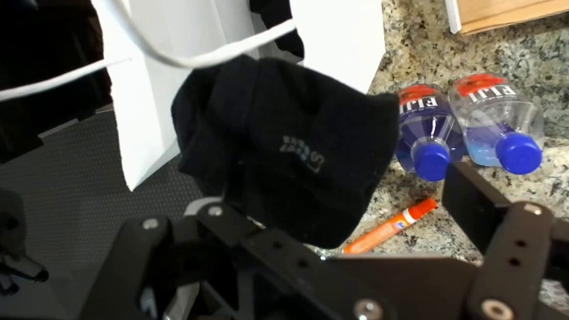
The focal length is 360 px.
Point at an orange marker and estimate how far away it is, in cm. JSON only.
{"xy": [405, 219], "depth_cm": 40.0}
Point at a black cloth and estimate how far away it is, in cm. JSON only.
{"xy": [273, 122], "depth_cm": 15.3}
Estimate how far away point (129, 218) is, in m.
1.939
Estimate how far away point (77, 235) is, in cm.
210.7
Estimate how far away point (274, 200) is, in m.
0.162
